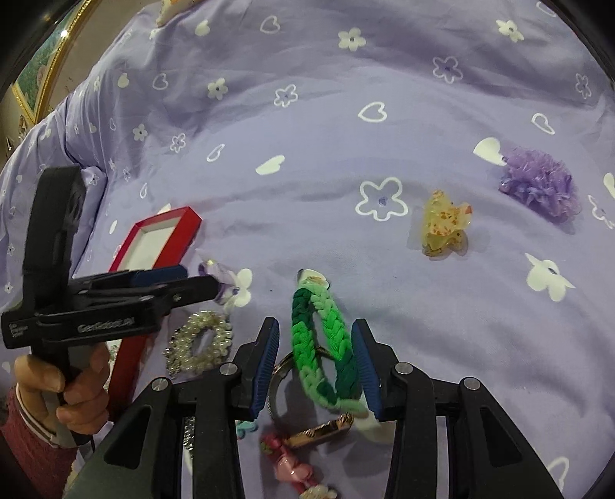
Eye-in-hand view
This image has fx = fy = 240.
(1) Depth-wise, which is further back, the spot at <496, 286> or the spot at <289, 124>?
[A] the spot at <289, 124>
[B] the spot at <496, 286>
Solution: A
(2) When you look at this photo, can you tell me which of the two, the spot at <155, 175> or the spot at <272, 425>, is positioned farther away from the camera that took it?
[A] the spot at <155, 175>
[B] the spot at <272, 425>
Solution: A
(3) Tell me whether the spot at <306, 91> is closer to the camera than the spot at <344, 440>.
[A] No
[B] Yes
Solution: A
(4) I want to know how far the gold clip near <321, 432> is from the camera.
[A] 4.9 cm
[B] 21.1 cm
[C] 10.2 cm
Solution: C
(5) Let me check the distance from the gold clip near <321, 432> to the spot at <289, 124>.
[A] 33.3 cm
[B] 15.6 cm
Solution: A
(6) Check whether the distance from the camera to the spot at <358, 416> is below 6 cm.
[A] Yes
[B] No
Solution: B
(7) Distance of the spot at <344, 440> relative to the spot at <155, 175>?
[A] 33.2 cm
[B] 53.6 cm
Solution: B
